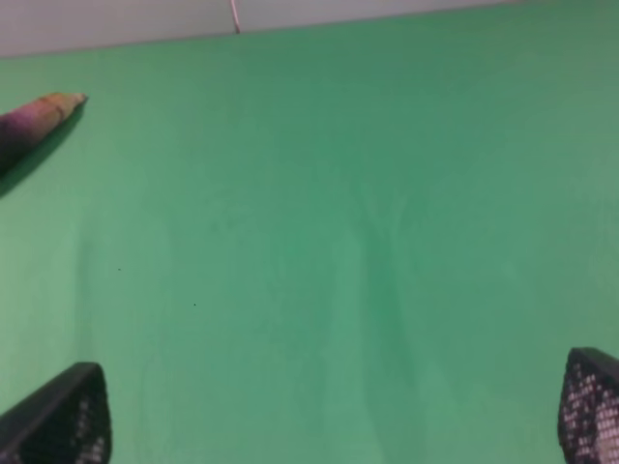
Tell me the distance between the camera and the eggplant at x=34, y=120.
Depth: 0.540 m.
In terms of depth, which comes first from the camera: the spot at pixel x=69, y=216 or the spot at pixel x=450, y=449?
That's the spot at pixel x=450, y=449.
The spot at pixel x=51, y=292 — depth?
I'd estimate 0.443 m.
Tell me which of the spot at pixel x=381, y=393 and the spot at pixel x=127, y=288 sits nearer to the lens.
The spot at pixel x=381, y=393, it seems.
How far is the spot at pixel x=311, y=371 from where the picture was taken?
That's 0.385 m.
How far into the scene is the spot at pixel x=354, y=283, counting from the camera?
Around 0.425 m.
